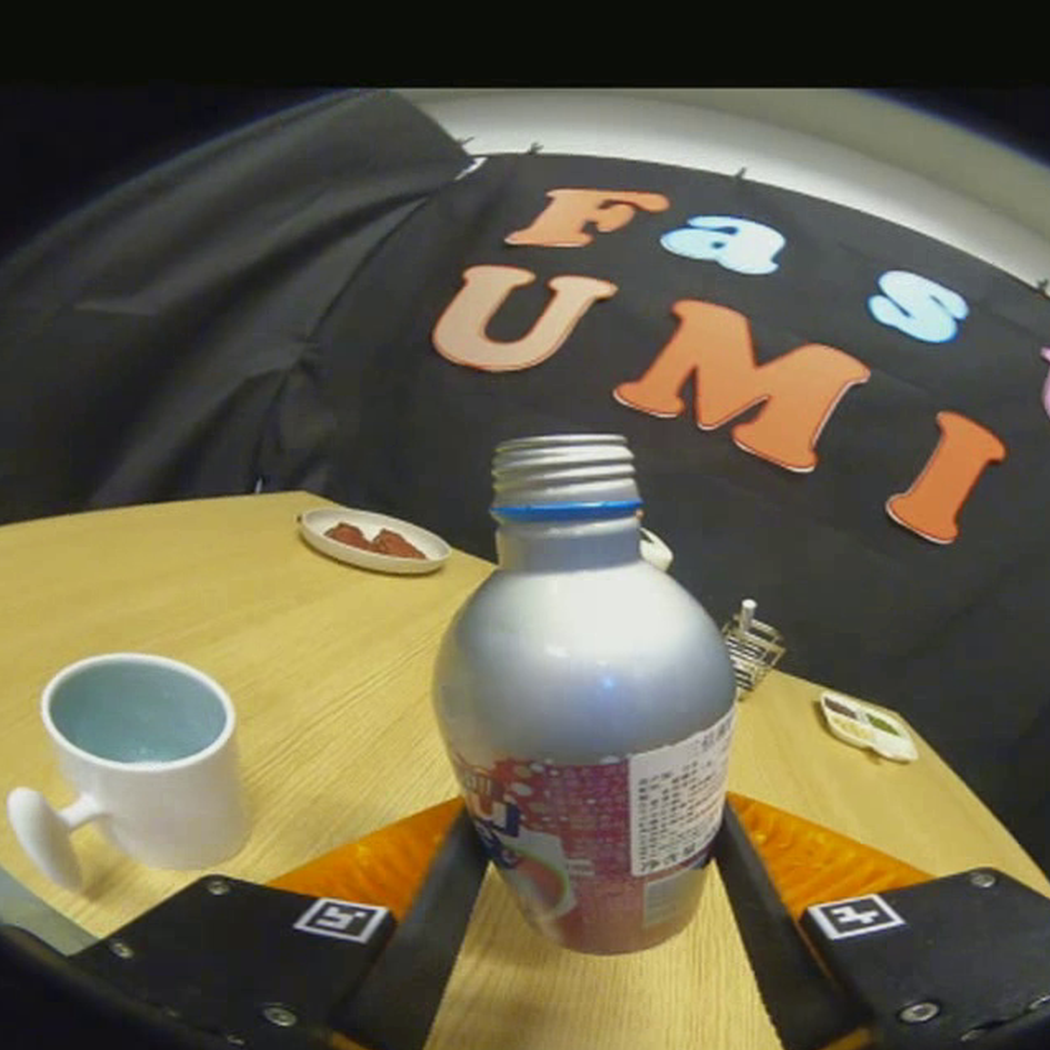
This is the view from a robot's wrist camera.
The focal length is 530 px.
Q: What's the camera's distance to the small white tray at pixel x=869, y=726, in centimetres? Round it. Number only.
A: 71
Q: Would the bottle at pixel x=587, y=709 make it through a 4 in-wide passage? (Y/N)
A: Y
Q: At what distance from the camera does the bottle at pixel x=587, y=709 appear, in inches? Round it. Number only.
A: 4
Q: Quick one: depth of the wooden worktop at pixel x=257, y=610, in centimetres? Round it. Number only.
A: 42
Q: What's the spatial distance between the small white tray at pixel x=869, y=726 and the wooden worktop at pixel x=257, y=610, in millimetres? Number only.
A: 819
